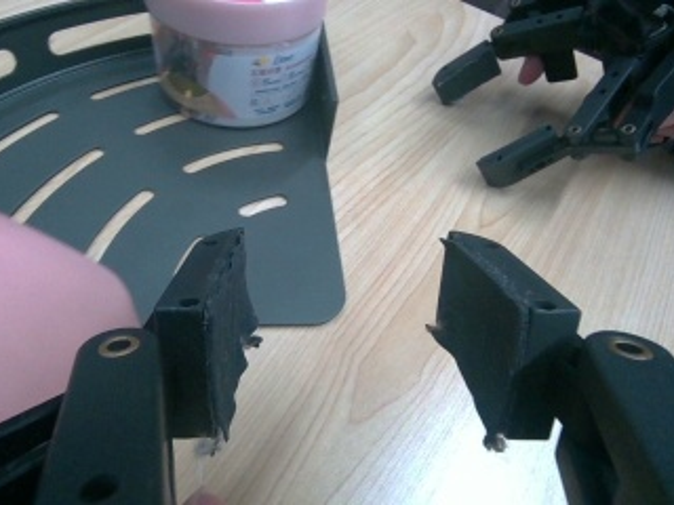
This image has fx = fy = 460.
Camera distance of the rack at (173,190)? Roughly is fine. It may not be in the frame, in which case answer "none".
222 mm
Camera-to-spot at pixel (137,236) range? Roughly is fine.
202 mm
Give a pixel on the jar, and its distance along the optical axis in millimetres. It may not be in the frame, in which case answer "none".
(241,64), 223 mm
